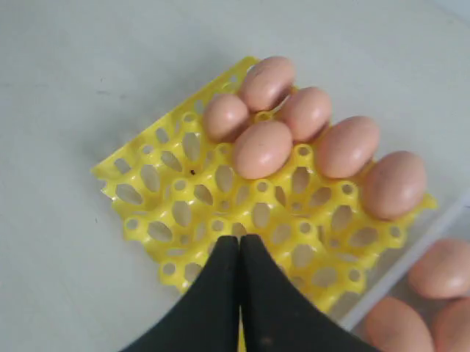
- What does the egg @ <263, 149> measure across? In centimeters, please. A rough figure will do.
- 5cm
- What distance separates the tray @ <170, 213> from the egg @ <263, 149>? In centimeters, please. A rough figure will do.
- 9cm
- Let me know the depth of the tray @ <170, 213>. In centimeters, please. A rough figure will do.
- 29cm
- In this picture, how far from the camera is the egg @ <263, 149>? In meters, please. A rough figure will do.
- 0.28m
